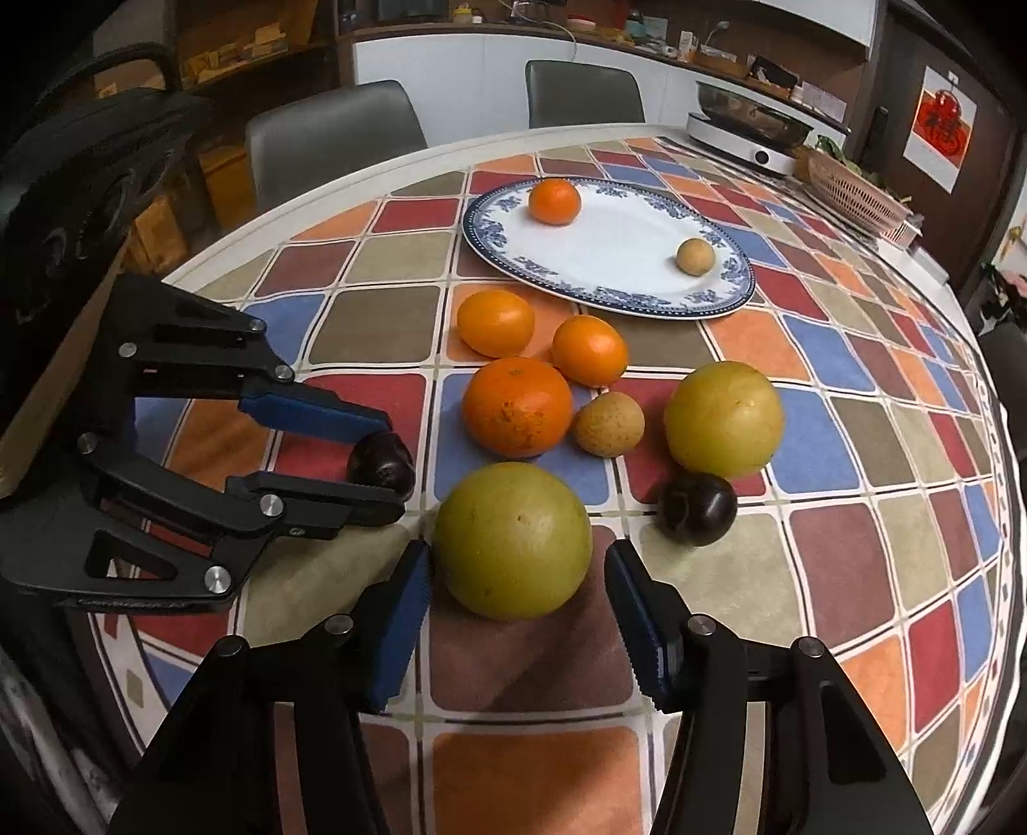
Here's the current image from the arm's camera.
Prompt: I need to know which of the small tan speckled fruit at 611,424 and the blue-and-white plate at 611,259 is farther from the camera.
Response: the blue-and-white plate

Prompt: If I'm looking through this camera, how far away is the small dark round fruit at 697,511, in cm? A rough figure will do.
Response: around 13 cm

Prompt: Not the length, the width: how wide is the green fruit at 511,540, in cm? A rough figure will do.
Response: around 4 cm

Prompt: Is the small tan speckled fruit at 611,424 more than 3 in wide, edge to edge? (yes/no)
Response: no

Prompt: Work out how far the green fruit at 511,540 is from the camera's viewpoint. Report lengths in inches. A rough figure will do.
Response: around 4 in

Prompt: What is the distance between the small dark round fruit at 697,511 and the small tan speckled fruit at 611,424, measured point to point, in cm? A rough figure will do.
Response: around 5 cm

